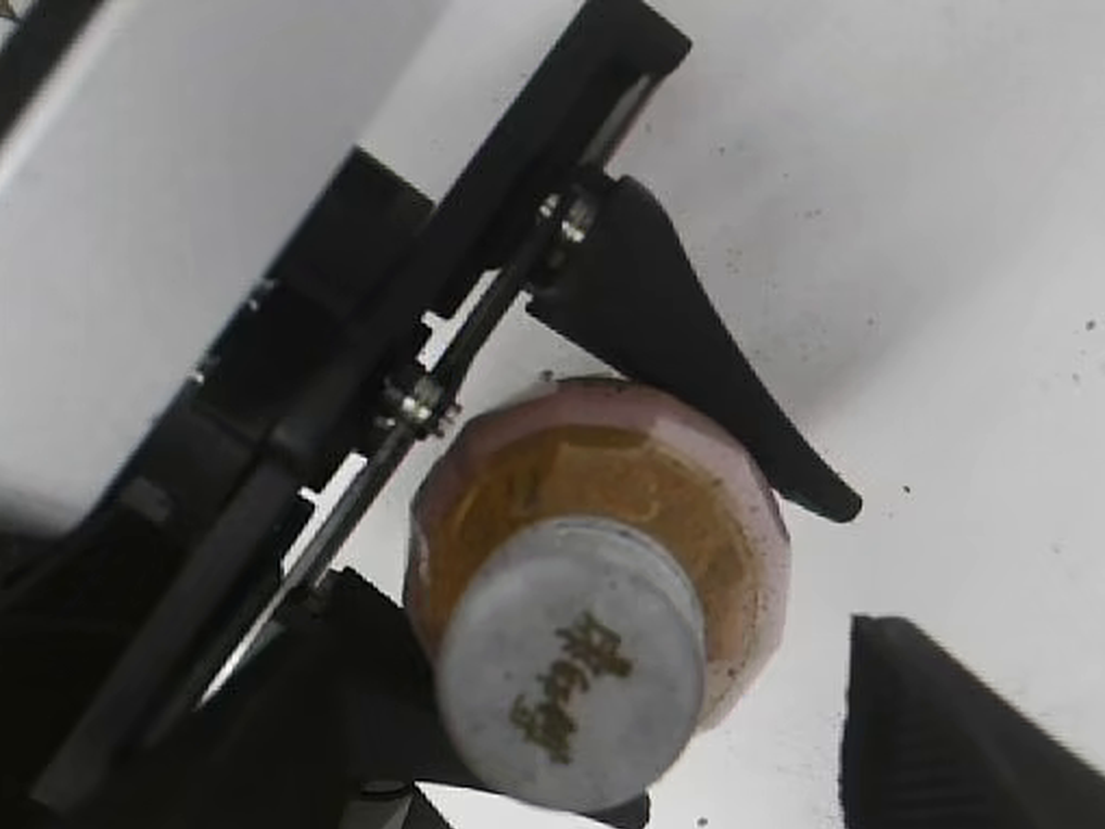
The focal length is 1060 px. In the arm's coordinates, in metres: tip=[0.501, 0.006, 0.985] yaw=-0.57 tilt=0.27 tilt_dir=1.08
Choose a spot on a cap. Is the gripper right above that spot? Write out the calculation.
Cap: pixel (569, 669)
Going straight down, the gripper lands at: (598, 704)
Error right in the image ≈ -0.003 m
Error up in the image ≈ 0.009 m
Image right, in the arm's axes = (cos(yaw), sin(yaw)) = (cos(-0.57), sin(-0.57)) = (0.842, -0.540)
Image up, in the arm's axes = (-sin(yaw), cos(yaw)) = (0.540, 0.842)
Move = error right × image right + error up × image up = -0.003 × (0.842, -0.540) + 0.009 × (0.540, 0.842) = (0.002, 0.009) m
Target = tip + move = (0.501, 0.006) + (0.002, 0.009) = (0.503, 0.015) m
Length of the move = √(0.002² + 0.009²) = 0.009 m
Lined up (within 0.02 m)? 0.009 < 0.02, so yes
